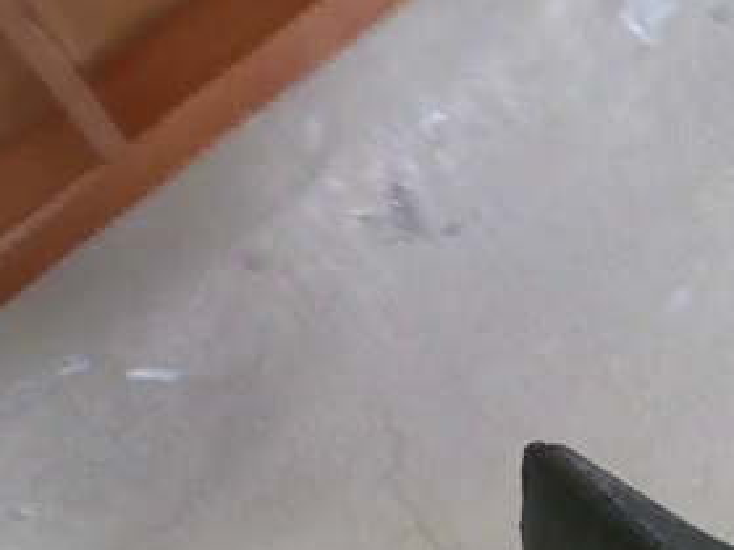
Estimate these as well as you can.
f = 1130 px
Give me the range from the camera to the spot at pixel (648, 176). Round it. Close to 0.22 m.
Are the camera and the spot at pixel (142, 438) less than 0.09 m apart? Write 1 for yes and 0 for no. 0
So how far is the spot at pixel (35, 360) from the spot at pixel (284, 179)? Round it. My estimate is 0.05 m.
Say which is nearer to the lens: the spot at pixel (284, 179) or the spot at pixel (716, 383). The spot at pixel (284, 179), I think.
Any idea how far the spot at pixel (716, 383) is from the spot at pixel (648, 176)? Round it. It's about 0.05 m.
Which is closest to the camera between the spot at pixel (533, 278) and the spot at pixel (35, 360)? The spot at pixel (35, 360) is closer to the camera.
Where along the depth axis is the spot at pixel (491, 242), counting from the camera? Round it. I'd estimate 0.21 m.
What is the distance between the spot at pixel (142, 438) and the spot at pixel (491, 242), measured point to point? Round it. About 0.07 m, straight-line.
